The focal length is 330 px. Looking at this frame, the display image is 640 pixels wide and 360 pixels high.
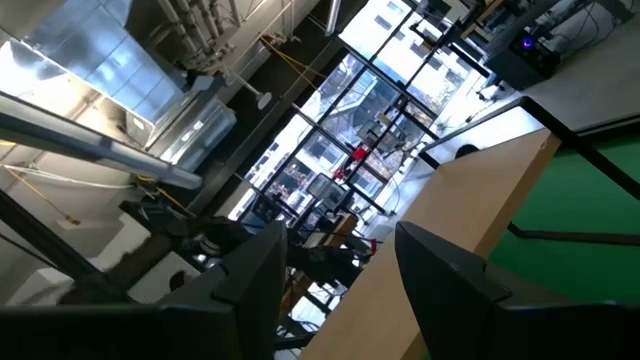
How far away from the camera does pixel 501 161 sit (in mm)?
290

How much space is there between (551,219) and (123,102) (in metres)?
3.04

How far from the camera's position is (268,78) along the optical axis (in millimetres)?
4688

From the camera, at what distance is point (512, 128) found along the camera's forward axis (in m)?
0.29

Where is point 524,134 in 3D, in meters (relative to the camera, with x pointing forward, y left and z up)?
(0.286, -0.182, 0.041)

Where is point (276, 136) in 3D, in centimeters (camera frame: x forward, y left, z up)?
(458.0, 59.3, 61.3)

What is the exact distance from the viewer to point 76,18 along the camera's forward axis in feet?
5.96

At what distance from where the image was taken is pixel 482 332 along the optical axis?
0.06 meters

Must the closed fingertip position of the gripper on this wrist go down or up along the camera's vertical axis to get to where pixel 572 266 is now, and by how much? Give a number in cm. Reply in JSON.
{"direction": "down", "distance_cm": 7.3}

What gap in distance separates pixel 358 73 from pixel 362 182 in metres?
1.56

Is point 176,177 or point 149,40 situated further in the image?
point 176,177

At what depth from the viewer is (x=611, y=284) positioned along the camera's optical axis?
293 mm

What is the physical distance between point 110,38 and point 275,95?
2668 millimetres

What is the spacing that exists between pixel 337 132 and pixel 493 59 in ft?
6.79

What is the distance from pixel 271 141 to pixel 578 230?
4.35 m

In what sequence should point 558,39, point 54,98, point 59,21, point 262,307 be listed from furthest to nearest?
point 558,39 → point 54,98 → point 59,21 → point 262,307

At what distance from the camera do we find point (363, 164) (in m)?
4.52

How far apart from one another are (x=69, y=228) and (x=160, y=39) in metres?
2.14

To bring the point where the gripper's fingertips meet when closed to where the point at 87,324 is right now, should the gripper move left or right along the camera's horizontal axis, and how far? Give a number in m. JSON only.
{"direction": "left", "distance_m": 0.036}

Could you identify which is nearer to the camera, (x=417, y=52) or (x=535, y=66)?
(x=535, y=66)

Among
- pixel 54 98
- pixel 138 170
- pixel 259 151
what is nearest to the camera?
pixel 54 98

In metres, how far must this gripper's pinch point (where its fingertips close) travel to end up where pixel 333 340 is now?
0.27

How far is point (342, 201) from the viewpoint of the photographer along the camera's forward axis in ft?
14.56

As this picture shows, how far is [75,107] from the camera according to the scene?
9.360ft

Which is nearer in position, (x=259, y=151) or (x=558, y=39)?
(x=558, y=39)

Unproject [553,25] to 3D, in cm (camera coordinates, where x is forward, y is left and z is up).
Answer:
(342.8, -249.8, 164.7)

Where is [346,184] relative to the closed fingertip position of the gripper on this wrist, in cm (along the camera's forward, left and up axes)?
(436.6, -36.8, -4.0)
